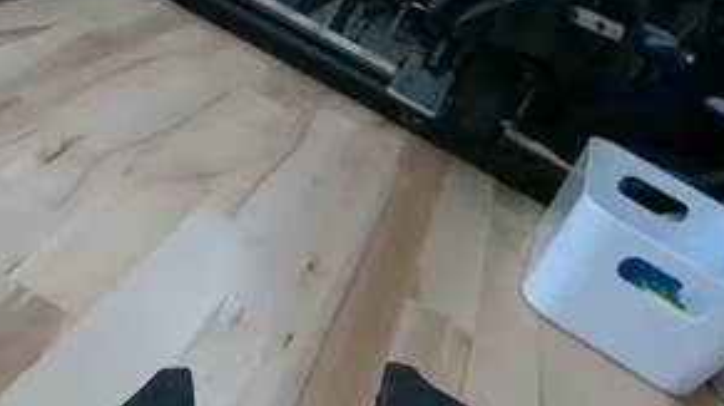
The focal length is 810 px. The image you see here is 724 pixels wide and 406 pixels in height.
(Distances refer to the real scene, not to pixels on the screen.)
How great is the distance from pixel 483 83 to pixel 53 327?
1.724 feet

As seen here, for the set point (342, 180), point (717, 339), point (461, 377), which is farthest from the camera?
point (342, 180)

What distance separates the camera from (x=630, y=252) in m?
0.533

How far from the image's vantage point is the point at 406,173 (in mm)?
676

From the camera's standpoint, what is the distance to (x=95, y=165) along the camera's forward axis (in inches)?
17.45

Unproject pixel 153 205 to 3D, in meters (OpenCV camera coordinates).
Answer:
(-0.117, 0.001, 0.440)

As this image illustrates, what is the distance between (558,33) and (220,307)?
33.7 centimetres

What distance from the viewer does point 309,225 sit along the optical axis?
1.686 feet

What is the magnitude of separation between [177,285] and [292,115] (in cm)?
29.8

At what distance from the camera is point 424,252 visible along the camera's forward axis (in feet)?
1.842

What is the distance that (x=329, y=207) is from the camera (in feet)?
1.804

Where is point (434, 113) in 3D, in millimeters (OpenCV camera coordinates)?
(61, -81, 773)

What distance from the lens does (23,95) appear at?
0.471 meters

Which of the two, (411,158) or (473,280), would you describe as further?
(411,158)

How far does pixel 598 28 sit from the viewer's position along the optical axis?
0.599 m

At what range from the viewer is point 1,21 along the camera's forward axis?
0.545 meters

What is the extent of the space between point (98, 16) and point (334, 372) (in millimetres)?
395

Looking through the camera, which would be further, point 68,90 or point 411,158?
point 411,158

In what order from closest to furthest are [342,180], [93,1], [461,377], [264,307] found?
1. [264,307]
2. [461,377]
3. [342,180]
4. [93,1]

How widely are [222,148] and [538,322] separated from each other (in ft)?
0.784

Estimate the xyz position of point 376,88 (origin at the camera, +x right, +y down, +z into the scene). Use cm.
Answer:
(0.9, -10.4, 76.9)

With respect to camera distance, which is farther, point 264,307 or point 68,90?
point 68,90
